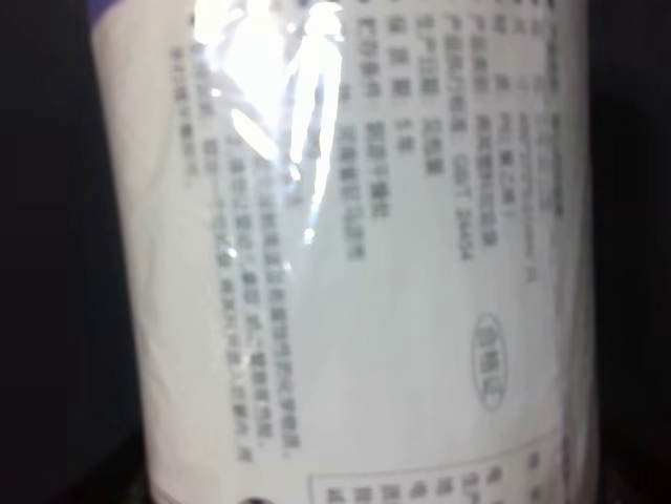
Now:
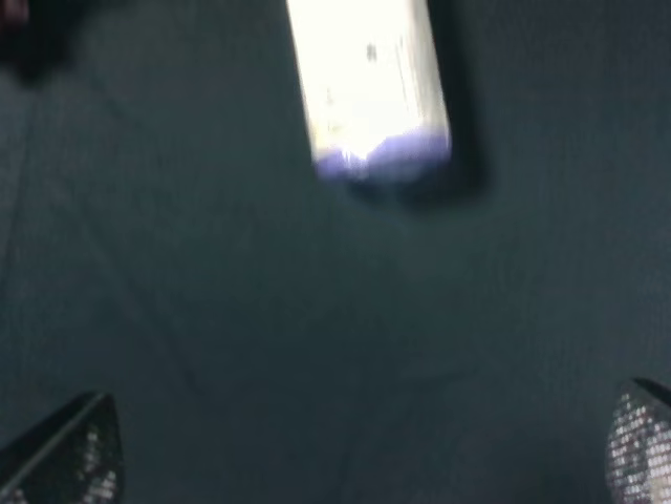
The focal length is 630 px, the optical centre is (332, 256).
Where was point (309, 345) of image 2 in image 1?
out of view
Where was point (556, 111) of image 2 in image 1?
out of view
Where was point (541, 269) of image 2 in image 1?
out of view
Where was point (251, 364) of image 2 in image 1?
out of view
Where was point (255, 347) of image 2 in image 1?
out of view
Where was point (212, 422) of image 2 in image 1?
out of view
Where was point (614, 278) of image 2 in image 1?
out of view
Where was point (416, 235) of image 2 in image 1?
out of view
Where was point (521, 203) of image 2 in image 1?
out of view
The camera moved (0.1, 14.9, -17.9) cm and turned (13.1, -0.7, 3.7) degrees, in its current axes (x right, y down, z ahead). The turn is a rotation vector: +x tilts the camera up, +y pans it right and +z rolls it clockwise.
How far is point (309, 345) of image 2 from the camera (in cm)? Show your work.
In image 1: out of view, so can't triangulate
Depth by eye ≈ 33.8 cm
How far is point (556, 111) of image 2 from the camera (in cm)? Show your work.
In image 1: out of view, so can't triangulate
Depth by eye ≈ 35.0 cm
